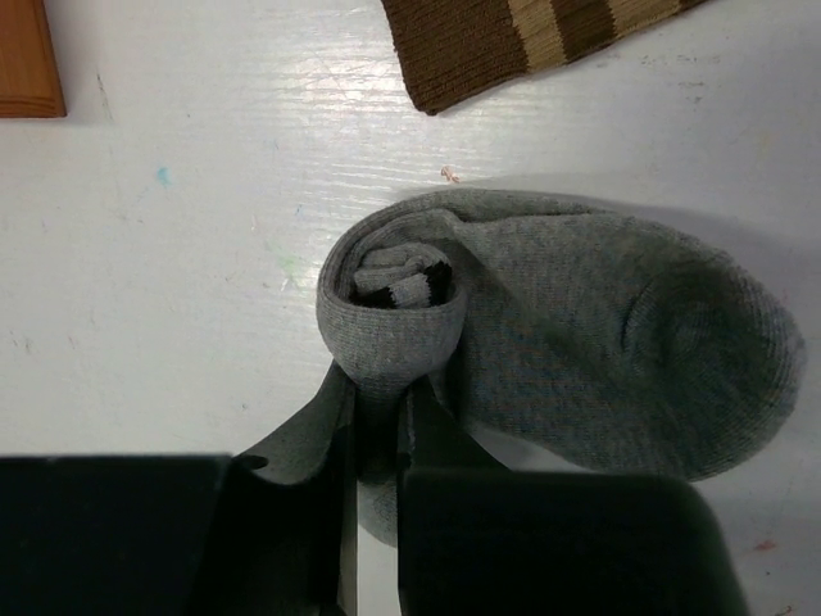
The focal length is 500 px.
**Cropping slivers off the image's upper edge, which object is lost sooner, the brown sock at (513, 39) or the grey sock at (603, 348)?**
the brown sock

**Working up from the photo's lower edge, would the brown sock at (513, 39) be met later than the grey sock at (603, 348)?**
yes

